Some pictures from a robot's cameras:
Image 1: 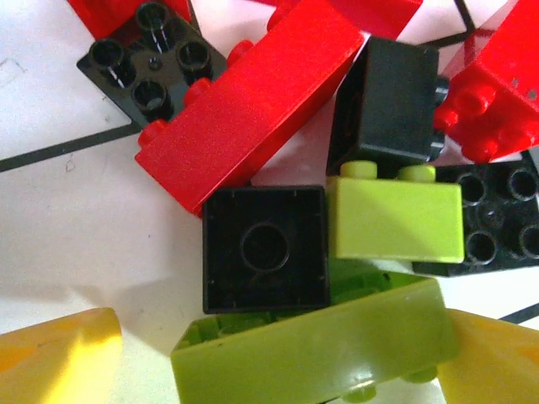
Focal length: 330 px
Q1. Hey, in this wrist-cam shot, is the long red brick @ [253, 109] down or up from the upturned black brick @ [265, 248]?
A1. up

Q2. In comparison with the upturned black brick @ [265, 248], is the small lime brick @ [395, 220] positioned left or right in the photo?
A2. right

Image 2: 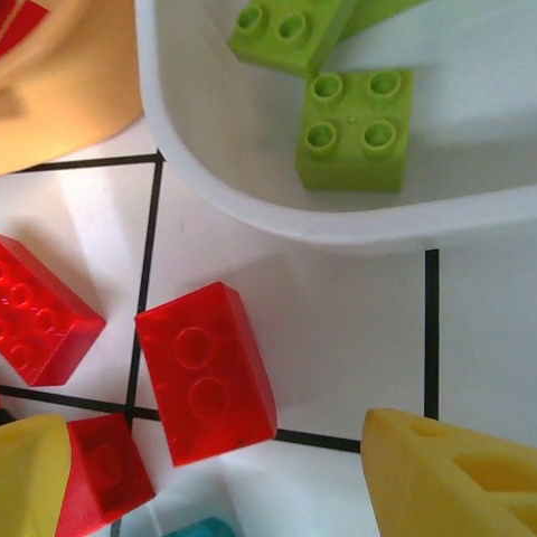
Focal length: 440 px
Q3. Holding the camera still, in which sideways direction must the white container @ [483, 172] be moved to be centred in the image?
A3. left

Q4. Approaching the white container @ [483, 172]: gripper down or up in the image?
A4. up

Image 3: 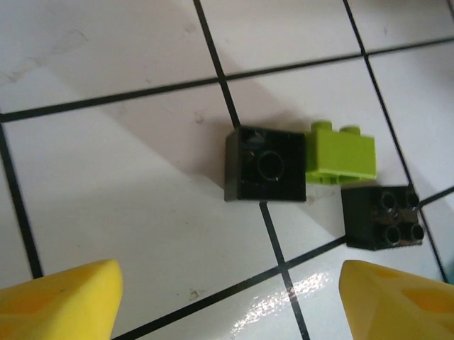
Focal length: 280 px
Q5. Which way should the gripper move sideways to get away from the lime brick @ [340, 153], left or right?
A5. left

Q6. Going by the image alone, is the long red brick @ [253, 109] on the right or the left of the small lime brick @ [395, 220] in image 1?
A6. left

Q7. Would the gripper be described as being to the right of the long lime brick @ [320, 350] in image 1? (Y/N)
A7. N

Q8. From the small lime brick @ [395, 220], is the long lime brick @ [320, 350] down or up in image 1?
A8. down

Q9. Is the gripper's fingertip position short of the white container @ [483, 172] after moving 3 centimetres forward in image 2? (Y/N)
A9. Y

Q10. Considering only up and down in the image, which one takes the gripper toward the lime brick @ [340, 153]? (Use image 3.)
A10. up

